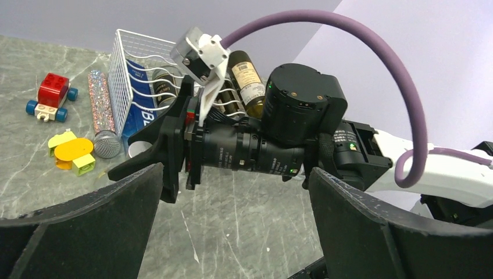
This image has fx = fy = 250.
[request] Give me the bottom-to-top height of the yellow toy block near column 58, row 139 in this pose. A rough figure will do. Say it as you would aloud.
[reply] Three centimetres
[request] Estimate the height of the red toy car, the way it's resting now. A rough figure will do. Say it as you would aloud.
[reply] Seven centimetres
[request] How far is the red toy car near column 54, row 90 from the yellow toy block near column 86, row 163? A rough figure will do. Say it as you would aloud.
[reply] Sixteen centimetres
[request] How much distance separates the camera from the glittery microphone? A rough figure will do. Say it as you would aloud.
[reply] Forty-nine centimetres
